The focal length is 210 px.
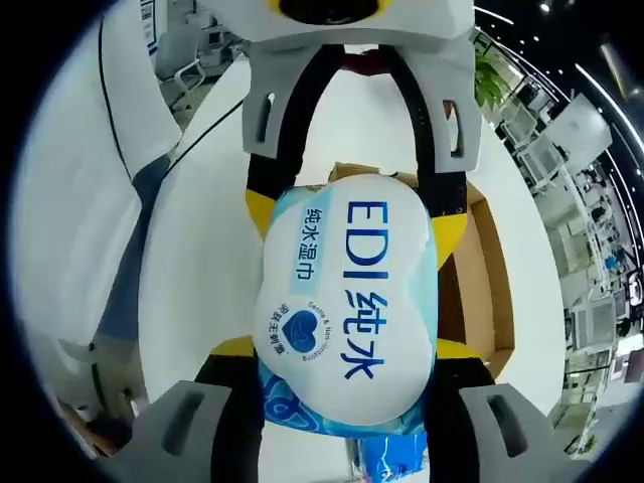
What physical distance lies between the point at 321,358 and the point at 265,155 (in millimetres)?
96

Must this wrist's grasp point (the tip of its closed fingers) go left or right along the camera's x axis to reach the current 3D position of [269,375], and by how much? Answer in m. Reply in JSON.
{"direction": "left", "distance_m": 0.039}

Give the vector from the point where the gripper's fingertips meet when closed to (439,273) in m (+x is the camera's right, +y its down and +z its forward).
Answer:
(0.130, -0.016, 0.141)

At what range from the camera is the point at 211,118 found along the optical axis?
36.1 centimetres

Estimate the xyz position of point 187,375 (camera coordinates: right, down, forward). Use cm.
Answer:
(-20.4, 17.9, 19.4)

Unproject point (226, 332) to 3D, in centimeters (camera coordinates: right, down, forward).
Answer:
(-14.4, 11.5, 23.5)

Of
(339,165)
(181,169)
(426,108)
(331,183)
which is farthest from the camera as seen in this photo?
(181,169)

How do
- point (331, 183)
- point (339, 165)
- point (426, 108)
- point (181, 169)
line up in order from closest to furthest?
point (426, 108), point (331, 183), point (339, 165), point (181, 169)

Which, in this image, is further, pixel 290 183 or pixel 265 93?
pixel 290 183

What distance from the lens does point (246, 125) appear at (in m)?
0.088

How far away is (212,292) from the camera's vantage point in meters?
0.249

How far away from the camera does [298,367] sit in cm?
6.9

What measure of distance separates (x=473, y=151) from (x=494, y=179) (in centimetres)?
66.8

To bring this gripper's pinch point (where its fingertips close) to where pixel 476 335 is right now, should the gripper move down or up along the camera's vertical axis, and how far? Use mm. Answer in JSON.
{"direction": "down", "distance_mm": 70}

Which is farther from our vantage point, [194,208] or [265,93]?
[194,208]

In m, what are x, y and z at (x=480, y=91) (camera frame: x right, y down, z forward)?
(0.380, -0.407, 0.351)

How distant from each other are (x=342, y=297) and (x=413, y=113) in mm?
87

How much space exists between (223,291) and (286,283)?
0.727 feet

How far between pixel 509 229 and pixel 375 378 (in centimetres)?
62.1

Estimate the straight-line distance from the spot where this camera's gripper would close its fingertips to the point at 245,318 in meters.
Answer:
0.183

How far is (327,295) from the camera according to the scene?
0.078 metres

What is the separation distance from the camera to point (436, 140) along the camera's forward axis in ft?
0.245

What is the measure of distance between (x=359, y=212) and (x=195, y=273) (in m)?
0.271

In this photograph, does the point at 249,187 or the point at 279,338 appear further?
the point at 249,187

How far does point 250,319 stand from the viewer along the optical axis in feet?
0.818

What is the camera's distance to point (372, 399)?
6.2 centimetres

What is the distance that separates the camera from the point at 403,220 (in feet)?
0.275
